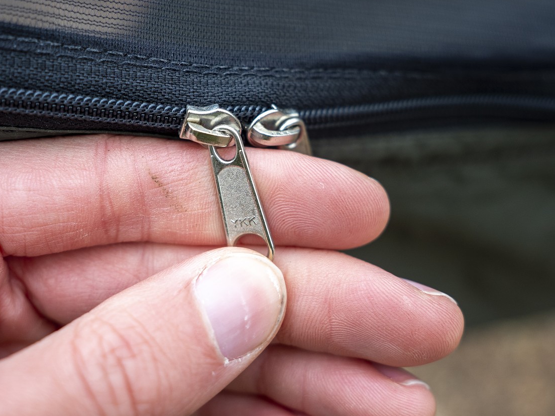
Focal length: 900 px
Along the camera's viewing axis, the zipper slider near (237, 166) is 14.3 cm out.
